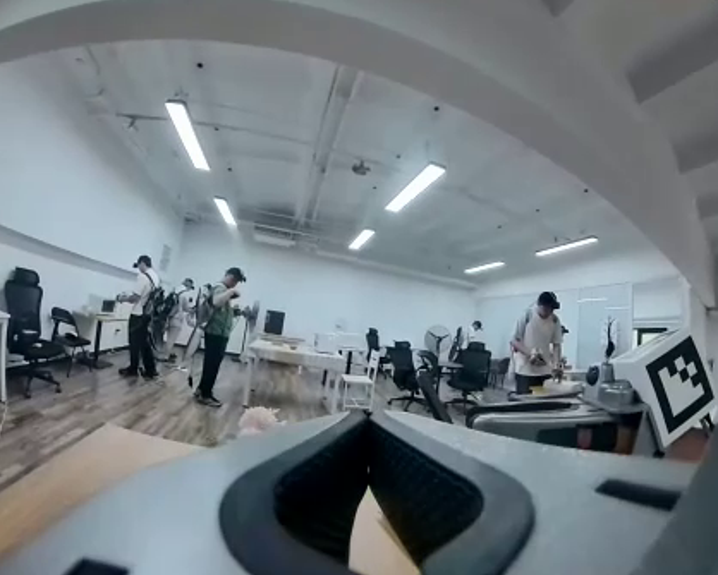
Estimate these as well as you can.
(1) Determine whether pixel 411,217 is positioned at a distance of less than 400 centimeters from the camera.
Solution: no
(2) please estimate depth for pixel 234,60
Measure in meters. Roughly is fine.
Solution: 1.81 meters
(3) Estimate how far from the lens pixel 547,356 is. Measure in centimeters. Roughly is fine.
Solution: 226 centimeters
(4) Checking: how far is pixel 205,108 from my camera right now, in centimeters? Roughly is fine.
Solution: 239 centimeters
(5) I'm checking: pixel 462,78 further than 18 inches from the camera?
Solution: yes
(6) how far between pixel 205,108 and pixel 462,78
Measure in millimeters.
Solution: 2995 millimeters
